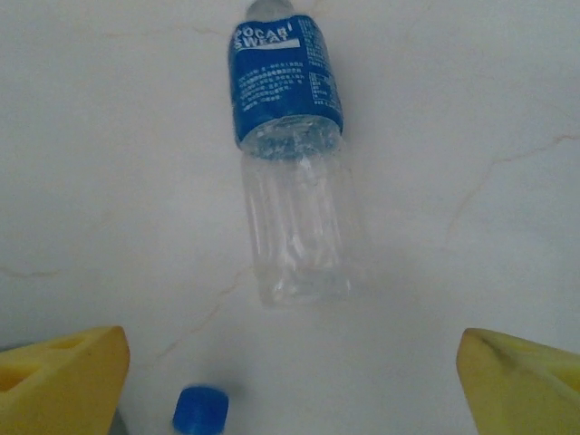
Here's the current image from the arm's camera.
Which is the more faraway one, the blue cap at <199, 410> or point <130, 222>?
Point <130, 222> is deeper.
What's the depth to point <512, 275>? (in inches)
Roughly 7.9in.
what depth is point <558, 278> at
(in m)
I'd estimate 0.196m.
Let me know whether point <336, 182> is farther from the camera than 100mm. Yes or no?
yes
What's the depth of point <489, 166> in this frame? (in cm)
The depth is 21.2cm.
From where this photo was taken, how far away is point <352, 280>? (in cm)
About 22.5cm from the camera.
